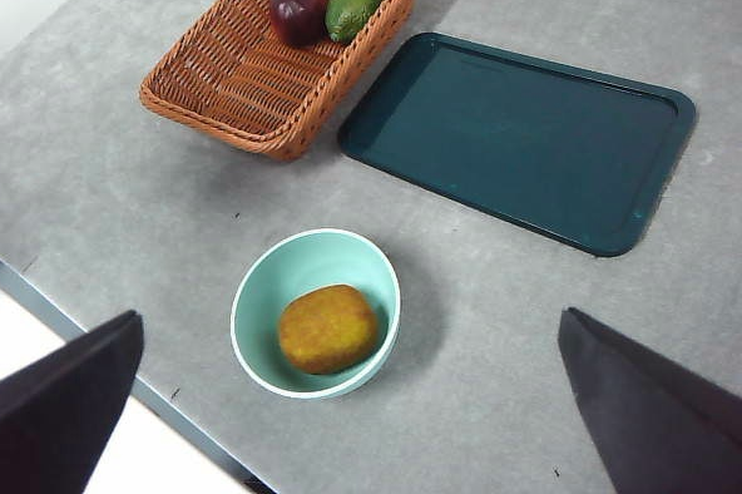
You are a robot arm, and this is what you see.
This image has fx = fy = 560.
Question: Would the gripper have to move left or right to meet the golden oval fruit? Use a full sentence.
Answer: Measured against the claw, the golden oval fruit lies left.

Question: Distance between end-effector fingertips and the dark tray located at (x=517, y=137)? Use a full sentence.
Answer: The distance separating the dark tray from the fingertips is 388 millimeters.

Question: hmm, the teal bowl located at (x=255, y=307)... left of my hand or right? Use a full sentence.
Answer: With respect to the fingers, the teal bowl is located on the left.

Question: What's the distance from my viewpoint to the teal bowl? Use a full sentence.
Answer: The camera is separated from the teal bowl by 413 millimeters.

